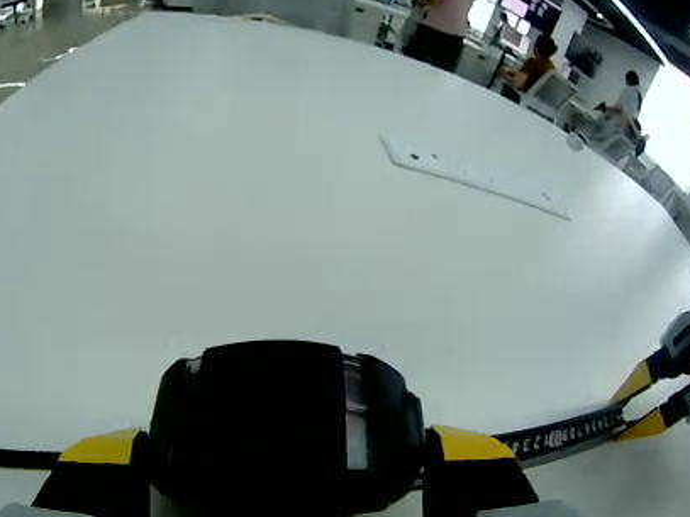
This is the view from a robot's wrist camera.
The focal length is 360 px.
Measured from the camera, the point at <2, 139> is 0.20 meters away.
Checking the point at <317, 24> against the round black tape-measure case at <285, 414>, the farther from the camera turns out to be the point at <317, 24>.
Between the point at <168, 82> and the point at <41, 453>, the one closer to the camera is the point at <41, 453>.
